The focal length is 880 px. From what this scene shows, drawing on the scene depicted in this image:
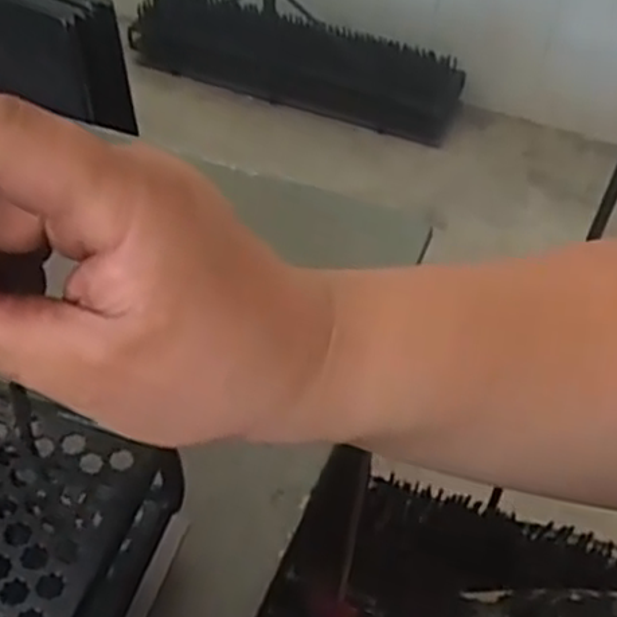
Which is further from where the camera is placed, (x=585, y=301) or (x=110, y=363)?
(x=585, y=301)

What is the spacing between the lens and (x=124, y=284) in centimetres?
22.2

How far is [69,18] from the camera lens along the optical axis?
0.517 m

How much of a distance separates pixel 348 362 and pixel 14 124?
0.114m

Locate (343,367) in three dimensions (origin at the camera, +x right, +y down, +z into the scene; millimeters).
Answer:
(10, 17, 258)

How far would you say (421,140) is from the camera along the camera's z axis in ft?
4.802

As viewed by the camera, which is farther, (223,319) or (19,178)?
(223,319)

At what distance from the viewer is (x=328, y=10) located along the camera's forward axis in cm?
150.9

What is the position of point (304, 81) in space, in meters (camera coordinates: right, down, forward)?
(-0.007, -0.374, 1.438)

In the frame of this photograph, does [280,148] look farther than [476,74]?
No

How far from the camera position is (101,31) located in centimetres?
53.5

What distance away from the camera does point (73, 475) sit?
28.8cm

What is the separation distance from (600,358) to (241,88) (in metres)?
1.282

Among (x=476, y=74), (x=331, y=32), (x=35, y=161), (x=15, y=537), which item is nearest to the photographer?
(x=35, y=161)

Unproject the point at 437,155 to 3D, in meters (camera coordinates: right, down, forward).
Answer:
(0.212, -0.252, 1.443)

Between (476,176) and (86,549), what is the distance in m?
1.251

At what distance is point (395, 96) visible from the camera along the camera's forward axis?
1.379 metres

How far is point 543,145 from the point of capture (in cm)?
145.6

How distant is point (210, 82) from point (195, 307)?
1.329 meters

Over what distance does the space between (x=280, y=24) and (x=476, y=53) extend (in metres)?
0.385

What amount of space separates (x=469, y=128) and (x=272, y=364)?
1297 mm

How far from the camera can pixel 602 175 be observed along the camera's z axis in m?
1.429

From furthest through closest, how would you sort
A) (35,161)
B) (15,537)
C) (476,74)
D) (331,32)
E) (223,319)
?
(476,74) → (331,32) → (15,537) → (223,319) → (35,161)
